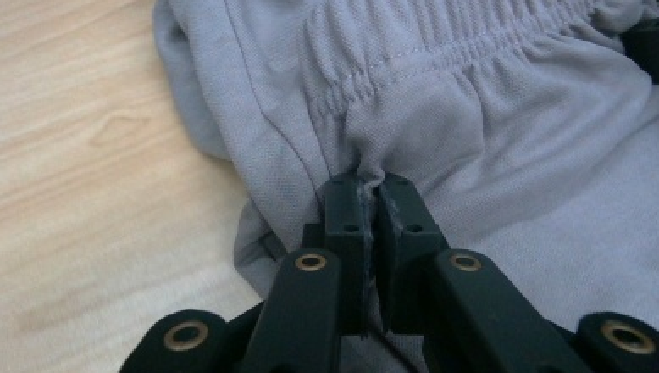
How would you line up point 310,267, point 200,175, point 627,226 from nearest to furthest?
point 310,267 → point 627,226 → point 200,175

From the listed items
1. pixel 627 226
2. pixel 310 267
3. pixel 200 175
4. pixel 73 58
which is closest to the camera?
pixel 310 267

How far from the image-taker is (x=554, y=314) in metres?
0.089

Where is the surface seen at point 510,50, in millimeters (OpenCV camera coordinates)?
(60, -45, 121)

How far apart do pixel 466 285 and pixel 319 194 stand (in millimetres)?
45

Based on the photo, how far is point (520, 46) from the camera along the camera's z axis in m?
0.122

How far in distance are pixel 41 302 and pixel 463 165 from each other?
5.06 inches

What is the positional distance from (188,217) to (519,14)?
0.421 ft

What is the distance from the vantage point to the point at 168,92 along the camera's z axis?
0.144 meters

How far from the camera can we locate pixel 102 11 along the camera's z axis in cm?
17.1

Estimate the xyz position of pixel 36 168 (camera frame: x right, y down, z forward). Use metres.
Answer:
(-0.101, -0.006, 0.127)

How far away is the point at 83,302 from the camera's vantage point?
0.104 m

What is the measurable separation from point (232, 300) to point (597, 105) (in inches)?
5.25

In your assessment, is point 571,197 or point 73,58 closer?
point 571,197

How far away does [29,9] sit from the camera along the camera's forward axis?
0.171m

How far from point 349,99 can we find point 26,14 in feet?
0.551

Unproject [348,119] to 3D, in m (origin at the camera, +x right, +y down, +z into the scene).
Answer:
(0.005, -0.018, 0.100)

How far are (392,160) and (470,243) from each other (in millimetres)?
31

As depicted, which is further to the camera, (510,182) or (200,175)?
(200,175)

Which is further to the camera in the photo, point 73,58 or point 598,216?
point 73,58

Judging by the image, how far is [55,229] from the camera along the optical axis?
0.116 meters

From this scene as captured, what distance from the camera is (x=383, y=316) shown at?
8.3cm

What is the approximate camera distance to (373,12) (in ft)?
0.349
